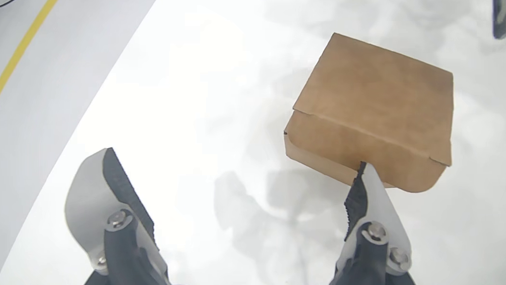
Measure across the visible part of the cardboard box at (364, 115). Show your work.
Real span ≈ 8.3 cm
Opposite edges: (300, 93), (450, 145)
Span in pixels = √((450 - 300)² + (145 - 93)²) = 159 px
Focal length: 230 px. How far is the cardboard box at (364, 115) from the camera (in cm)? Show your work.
Depth = focal length × real span / span in pixels = 230 × 8.3 / 159 = 12.0 cm
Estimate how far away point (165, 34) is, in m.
0.285
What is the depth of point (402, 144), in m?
0.115
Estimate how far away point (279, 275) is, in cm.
21.6
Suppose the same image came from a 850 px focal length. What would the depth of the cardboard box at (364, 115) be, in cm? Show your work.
Depth = focal length × real span / span in pixels = 850 × 8.3 / 159 = 44.4 cm
